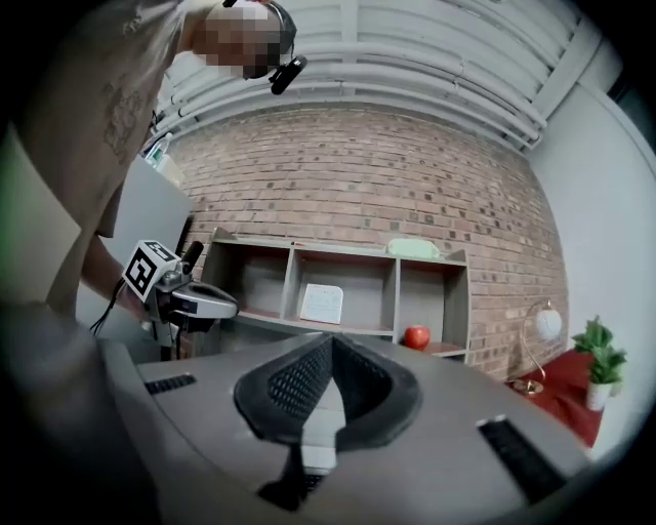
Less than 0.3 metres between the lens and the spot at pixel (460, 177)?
No
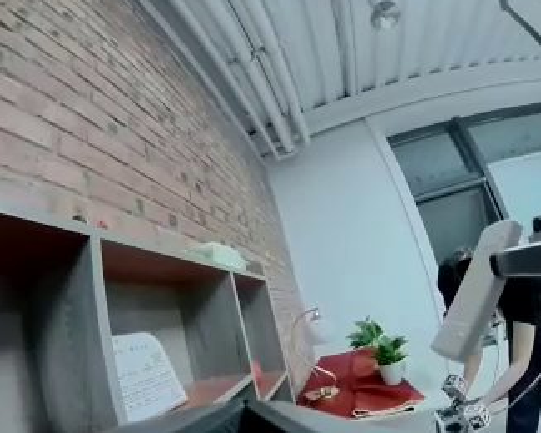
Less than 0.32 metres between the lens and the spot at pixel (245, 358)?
No
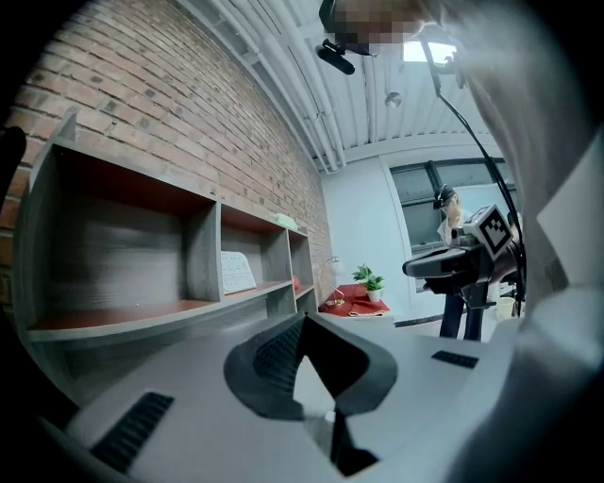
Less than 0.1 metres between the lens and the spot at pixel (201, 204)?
No
